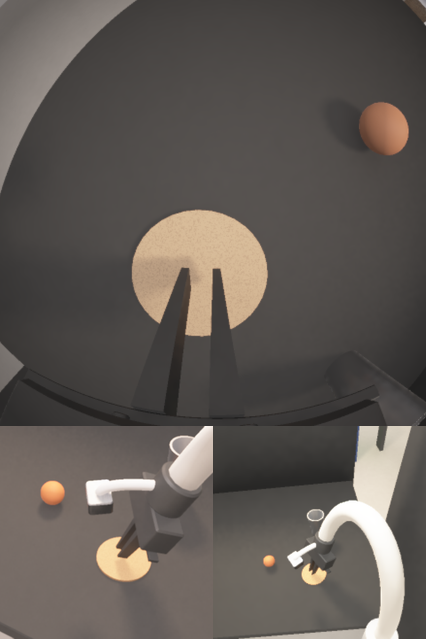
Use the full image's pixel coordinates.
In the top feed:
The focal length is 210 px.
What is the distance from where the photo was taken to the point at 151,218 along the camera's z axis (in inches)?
5.01

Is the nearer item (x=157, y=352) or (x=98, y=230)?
(x=157, y=352)

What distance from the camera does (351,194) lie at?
0.136 meters

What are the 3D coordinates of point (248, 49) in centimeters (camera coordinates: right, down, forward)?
(2.7, -12.7, 12.4)

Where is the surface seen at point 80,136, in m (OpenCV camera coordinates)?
(-0.094, -0.055, 0.120)

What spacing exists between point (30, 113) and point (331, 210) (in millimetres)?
1756

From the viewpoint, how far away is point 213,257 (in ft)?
0.418

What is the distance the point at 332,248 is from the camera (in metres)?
0.137

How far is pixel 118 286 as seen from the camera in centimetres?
12.8

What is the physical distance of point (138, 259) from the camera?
12.4cm

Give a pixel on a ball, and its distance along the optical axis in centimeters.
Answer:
[383,128], 10.0 centimeters

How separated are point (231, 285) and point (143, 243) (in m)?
0.063

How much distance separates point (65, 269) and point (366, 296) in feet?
0.845

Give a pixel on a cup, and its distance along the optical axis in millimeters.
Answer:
(364,375), 107 millimeters

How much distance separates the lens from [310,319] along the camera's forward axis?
0.140 meters

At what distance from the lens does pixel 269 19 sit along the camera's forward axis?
12.3 centimetres

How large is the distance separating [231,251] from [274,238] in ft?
0.103

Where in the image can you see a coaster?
(200, 252)

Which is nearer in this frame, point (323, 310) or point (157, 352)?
point (157, 352)
